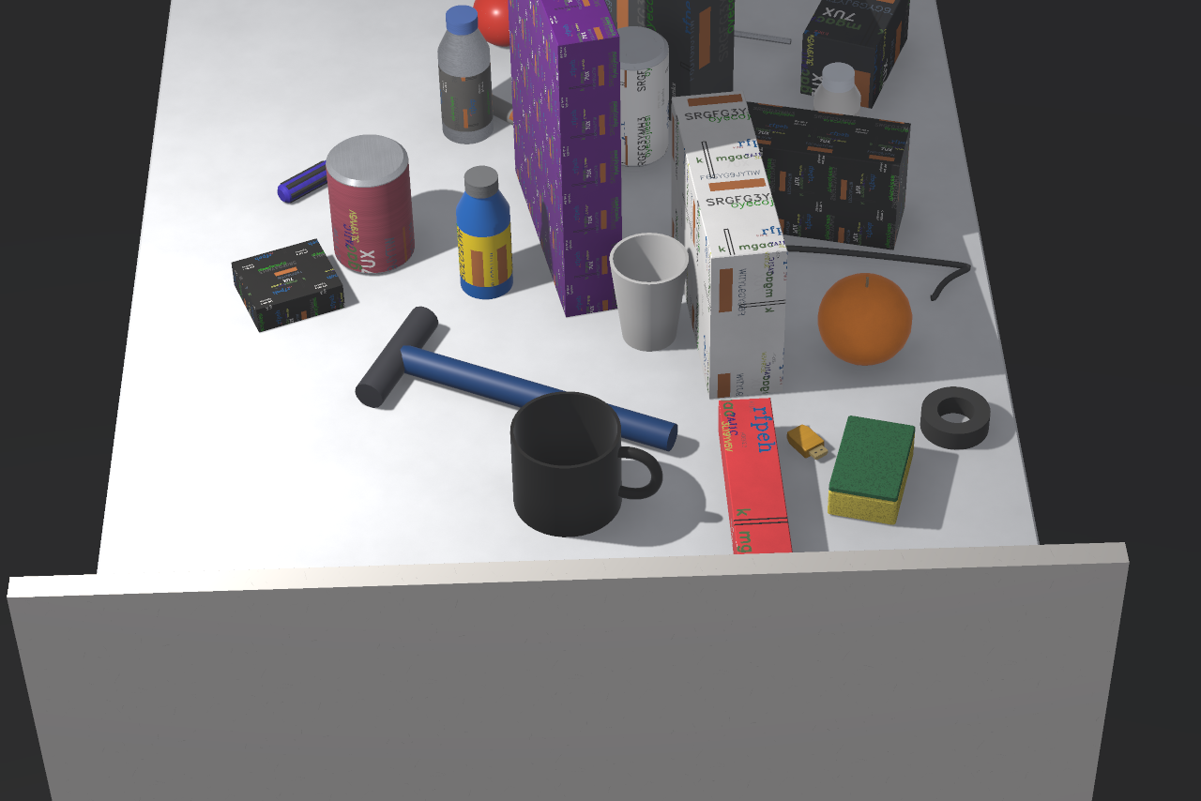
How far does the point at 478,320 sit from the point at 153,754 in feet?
1.948

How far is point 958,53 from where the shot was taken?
4489mm

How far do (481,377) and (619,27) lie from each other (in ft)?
1.490

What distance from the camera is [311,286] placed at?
8.670 feet

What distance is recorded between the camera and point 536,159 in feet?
8.737

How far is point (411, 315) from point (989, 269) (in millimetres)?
1669

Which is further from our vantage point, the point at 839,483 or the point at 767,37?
the point at 767,37

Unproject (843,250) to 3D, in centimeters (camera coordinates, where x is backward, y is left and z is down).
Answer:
(-270.4, -22.2, -13.7)

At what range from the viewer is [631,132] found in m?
2.772

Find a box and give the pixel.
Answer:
(855, 42)

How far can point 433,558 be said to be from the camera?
243.6cm

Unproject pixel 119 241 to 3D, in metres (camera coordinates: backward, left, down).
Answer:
(-4.196, 0.683, -0.226)

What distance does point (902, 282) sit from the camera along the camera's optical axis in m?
2.679

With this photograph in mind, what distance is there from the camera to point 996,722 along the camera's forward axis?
2.220m

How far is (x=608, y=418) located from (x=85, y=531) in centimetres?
148.9

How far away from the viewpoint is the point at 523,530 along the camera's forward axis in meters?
2.458

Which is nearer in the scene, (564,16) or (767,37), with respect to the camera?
(564,16)

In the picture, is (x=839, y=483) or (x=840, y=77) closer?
(x=839, y=483)
